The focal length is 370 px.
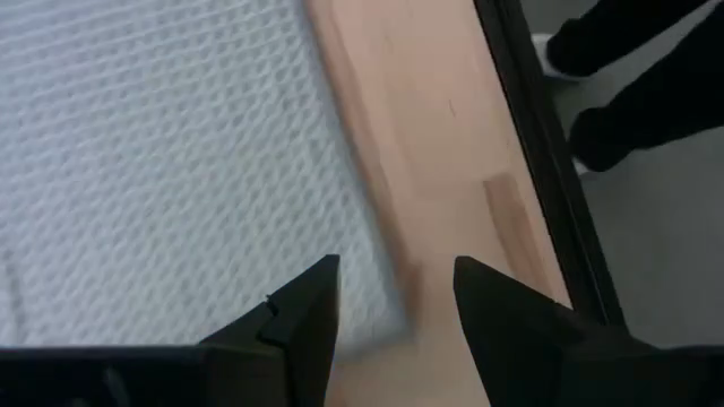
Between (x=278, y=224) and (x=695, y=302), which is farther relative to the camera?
(x=695, y=302)

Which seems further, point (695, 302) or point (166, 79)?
point (695, 302)

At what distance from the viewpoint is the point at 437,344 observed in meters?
0.16

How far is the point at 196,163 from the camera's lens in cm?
15.9

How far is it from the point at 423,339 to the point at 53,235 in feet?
0.54

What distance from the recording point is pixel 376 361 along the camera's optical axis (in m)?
0.16

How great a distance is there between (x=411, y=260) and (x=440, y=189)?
1.35 inches

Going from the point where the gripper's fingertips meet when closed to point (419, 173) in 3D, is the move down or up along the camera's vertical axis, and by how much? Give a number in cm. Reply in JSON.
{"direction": "up", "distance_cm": 3.4}

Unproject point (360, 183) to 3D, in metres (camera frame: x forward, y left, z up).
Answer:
(0.162, 0.002, 0.010)

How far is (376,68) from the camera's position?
165 mm

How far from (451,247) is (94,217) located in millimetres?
155

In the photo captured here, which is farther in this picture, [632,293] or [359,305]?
[632,293]

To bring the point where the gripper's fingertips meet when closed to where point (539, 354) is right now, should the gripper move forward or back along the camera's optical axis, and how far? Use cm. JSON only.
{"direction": "back", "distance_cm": 4.6}

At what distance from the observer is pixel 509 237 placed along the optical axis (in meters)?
0.16

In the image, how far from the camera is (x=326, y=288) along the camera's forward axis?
0.08 metres

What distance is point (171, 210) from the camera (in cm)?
15.7

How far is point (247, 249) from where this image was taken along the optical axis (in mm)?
158

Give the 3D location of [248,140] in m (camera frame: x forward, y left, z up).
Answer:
(0.161, 0.051, 0.029)

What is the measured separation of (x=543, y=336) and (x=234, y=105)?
14.8 centimetres

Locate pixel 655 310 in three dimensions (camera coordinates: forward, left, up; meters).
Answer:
(0.810, -0.649, -0.230)

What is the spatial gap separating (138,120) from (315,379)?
142mm

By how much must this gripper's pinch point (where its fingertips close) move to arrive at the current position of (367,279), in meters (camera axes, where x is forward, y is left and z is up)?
(0.050, 0.009, -0.013)

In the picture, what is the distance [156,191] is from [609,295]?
0.20 meters

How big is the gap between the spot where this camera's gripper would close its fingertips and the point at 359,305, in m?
0.06

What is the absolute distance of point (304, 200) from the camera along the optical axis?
16.0 centimetres
